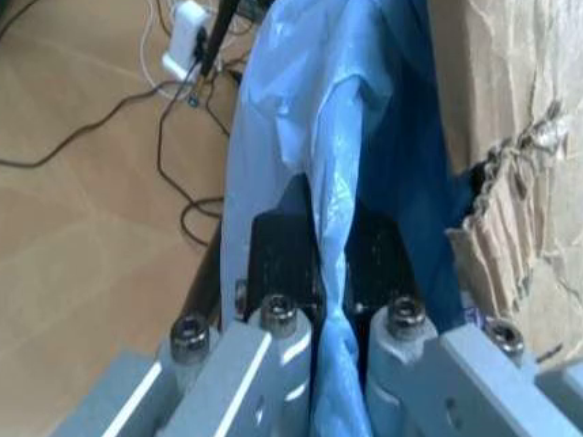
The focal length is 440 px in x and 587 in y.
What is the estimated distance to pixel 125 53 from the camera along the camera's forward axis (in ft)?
4.109

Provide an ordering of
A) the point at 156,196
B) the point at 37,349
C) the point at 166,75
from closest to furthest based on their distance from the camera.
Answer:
the point at 37,349
the point at 156,196
the point at 166,75

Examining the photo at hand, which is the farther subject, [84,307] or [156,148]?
[156,148]

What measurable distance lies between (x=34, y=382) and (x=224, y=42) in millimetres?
987

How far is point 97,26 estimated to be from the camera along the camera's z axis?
4.138 feet

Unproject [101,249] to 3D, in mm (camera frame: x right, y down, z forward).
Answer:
(-415, 50, 948)

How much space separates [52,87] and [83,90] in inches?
2.89

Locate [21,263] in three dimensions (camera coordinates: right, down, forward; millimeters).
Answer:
(-540, 68, 862)

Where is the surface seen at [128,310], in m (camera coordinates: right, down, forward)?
(-0.340, 0.143, 0.909)

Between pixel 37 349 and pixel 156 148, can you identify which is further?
pixel 156 148

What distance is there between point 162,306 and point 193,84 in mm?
561

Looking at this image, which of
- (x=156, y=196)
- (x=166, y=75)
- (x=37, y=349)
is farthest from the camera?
(x=166, y=75)

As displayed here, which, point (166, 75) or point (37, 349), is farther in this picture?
point (166, 75)

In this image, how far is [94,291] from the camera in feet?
2.951

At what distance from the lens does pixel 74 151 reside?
3.390 ft

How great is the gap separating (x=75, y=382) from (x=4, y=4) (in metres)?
0.816

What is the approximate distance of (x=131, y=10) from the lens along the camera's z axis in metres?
1.353

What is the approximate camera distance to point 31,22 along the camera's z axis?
116.7 cm

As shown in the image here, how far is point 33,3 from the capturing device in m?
1.201

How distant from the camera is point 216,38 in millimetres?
1116

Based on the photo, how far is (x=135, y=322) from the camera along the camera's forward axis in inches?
35.66

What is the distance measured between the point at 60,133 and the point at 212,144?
0.386 meters

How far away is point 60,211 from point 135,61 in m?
0.450
